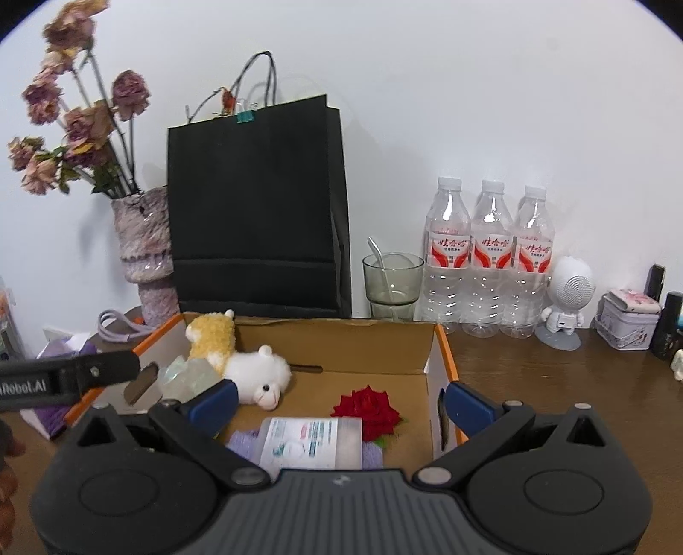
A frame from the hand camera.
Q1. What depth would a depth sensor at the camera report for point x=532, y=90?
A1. ~32.4 centimeters

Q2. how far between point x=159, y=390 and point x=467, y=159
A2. ~51.6 centimeters

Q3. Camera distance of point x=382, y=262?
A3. ~47.9 centimeters

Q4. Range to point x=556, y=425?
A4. ~7.2 centimeters

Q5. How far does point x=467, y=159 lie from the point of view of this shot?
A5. ~39.8 centimeters

